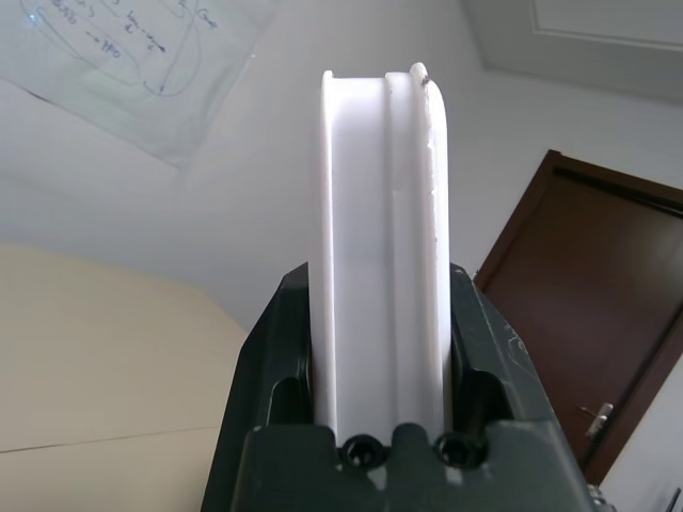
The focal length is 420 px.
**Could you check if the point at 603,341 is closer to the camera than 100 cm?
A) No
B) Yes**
A

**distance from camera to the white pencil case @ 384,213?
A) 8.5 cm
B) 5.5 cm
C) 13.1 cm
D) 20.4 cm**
A

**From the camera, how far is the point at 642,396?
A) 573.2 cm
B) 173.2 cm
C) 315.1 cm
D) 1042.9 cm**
B

